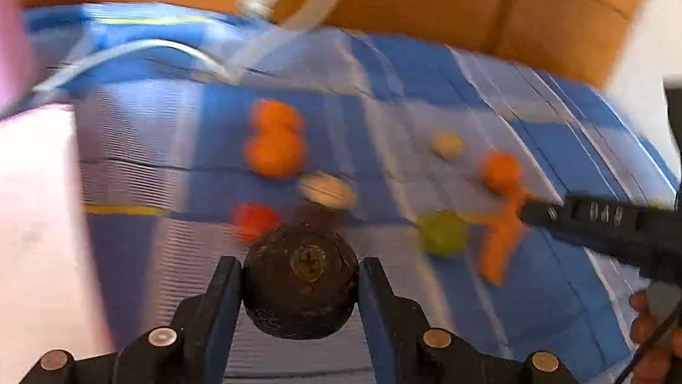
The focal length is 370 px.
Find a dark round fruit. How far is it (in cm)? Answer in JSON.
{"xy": [299, 281], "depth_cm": 10.6}
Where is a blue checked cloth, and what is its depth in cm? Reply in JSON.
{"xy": [161, 133], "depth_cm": 30.0}
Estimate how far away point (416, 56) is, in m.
0.454
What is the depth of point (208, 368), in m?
0.071
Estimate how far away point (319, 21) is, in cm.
48.1
